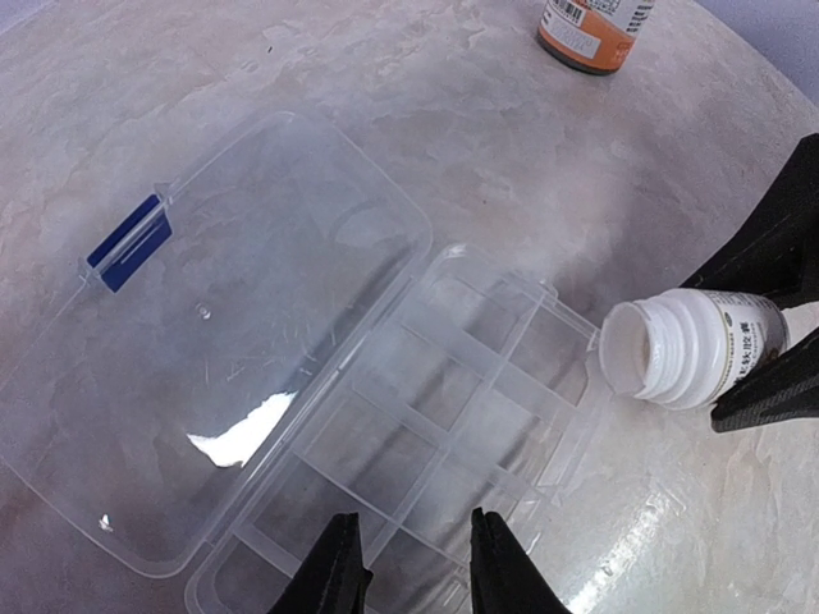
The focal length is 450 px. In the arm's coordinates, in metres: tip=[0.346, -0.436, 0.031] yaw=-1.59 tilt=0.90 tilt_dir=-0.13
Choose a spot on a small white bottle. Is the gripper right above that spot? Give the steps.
Small white bottle: pixel (675, 348)
Where the gripper would land: (404, 526)
Offset right in the picture ≈ 0.061 m
Offset up in the picture ≈ 0.037 m
Picture right, in the arm's axes = (cos(yaw), sin(yaw)) = (cos(-1.59), sin(-1.59)) = (-0.019, -1.000)
Picture up, in the arm's axes = (-sin(yaw), cos(yaw)) = (1.000, -0.019)
Move = offset right × picture right + offset up × picture up = 0.061 × (-0.019, -1.000) + 0.037 × (1.000, -0.019) = (0.036, -0.062) m
Goal = tip + move = (0.346, -0.436) + (0.036, -0.062) = (0.382, -0.498) m
Distance to move = √(0.036² + (-0.062)²) = 0.072 m
Lined up (within 0.02 m)? 0.072 ≥ 0.02, so no
